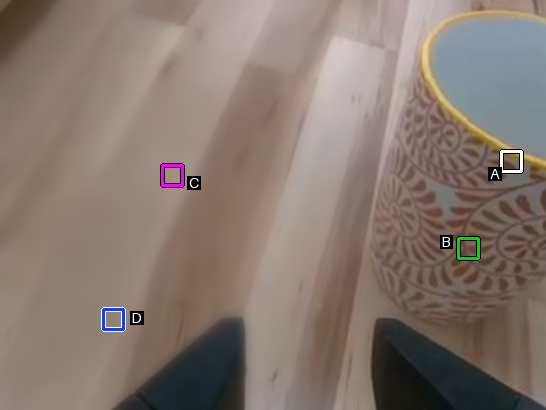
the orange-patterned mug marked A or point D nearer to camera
orange-patterned mug marked A
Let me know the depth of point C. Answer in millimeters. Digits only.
298
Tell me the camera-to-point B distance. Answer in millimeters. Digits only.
215
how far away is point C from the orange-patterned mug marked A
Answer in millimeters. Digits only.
167
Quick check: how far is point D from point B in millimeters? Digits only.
140
